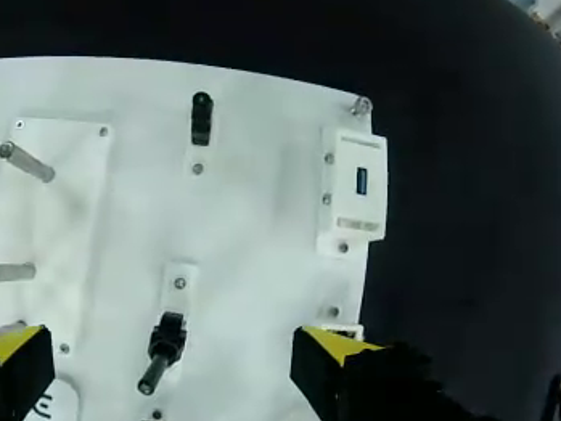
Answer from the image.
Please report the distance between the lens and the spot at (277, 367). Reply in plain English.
The depth of the spot at (277, 367) is 15.4 centimeters.
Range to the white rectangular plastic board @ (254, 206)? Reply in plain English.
From the viewpoint of this photo, the white rectangular plastic board @ (254, 206) is 16.4 centimeters away.
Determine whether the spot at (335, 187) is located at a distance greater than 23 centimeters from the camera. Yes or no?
No.
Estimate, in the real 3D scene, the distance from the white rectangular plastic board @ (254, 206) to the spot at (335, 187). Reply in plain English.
The spot at (335, 187) lies at a distance from the white rectangular plastic board @ (254, 206) of about 4.0 centimeters.
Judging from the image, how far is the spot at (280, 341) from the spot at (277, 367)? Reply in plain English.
A string stretched from the spot at (280, 341) to the spot at (277, 367) would measure 1.3 centimeters.
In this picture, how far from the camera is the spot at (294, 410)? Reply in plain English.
The camera's distance to the spot at (294, 410) comes out to 15.3 centimeters.
